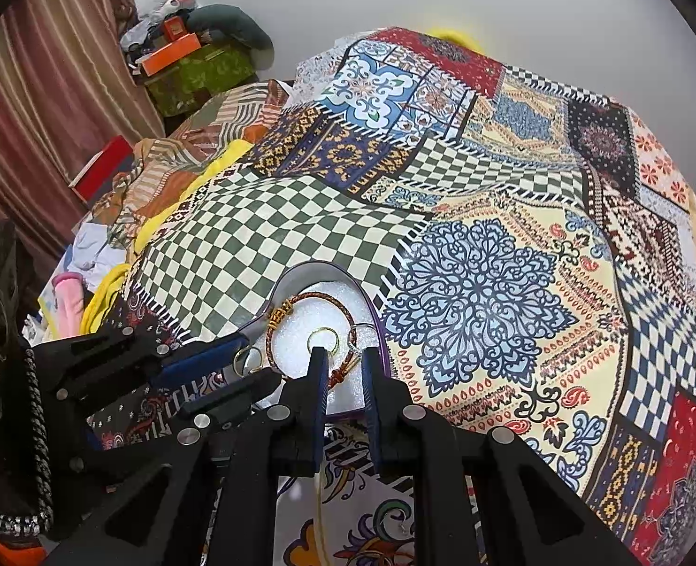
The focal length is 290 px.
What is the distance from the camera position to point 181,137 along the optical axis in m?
0.75

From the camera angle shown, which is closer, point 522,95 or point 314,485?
point 314,485

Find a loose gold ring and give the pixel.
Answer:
[324, 337]

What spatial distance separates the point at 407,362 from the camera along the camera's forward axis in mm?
170

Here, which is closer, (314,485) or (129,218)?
(314,485)

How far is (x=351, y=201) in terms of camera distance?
10.48 inches

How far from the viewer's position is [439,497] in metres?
0.05

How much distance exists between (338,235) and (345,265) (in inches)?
1.12

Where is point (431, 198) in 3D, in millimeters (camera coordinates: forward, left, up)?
(261, -80, 80)

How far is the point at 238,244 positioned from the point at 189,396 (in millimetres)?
127

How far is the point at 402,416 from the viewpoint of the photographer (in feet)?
0.25

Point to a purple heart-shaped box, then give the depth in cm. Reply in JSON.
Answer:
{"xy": [302, 276], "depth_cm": 18.2}

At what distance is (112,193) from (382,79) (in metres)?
0.75

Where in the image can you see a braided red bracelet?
[321, 297]

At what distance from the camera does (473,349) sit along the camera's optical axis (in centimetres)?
16.0

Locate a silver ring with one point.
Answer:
[366, 330]

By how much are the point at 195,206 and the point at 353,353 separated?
0.861ft

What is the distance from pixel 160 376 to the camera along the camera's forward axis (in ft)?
0.36

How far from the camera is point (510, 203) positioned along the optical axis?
0.22 metres

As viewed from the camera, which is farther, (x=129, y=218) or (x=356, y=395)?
(x=129, y=218)

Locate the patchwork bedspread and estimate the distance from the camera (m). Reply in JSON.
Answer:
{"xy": [481, 295], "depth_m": 0.173}

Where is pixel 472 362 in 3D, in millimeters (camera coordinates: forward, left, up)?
(155, -74, -47)
